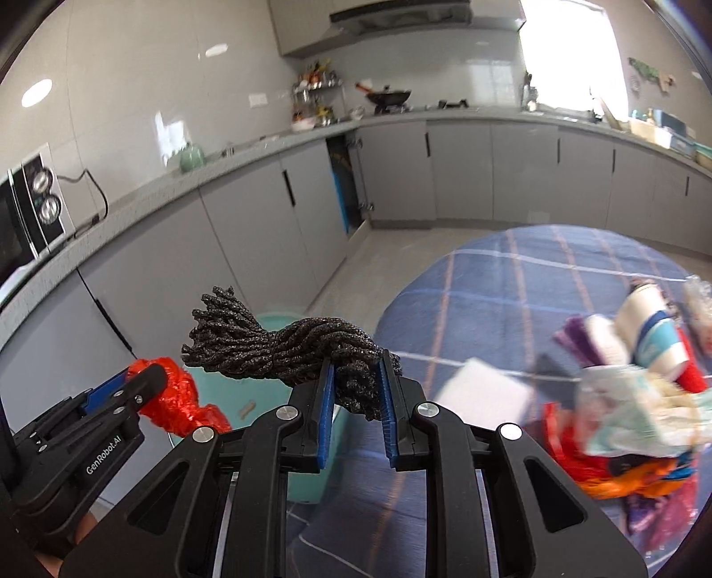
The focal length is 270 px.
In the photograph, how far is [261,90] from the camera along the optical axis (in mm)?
1416

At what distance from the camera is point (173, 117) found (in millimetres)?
925

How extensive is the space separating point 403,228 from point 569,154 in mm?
1256

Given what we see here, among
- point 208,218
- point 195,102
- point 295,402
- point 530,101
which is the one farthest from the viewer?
point 530,101

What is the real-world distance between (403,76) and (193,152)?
161.8 cm

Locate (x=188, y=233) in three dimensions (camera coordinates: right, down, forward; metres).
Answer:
(-0.429, -0.154, 0.621)

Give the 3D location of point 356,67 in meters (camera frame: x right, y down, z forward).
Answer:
(0.039, -1.789, 1.646)

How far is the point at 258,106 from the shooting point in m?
1.435

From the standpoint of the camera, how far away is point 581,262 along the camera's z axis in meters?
0.285

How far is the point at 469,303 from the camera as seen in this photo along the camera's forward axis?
270 millimetres

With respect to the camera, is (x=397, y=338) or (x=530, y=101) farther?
(x=530, y=101)

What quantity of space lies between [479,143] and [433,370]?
158.1 centimetres

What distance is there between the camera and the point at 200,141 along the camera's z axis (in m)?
1.122

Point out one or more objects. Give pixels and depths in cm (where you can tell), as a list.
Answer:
- blue checked cloth [511,284]: 28.2 cm
- bin [276,387]
- red bag [177,400]: 14.0 cm

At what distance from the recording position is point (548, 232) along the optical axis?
35.1cm

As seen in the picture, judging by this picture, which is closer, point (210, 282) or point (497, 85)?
point (210, 282)

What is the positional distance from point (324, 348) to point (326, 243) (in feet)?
4.104

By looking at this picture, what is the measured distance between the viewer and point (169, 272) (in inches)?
22.87
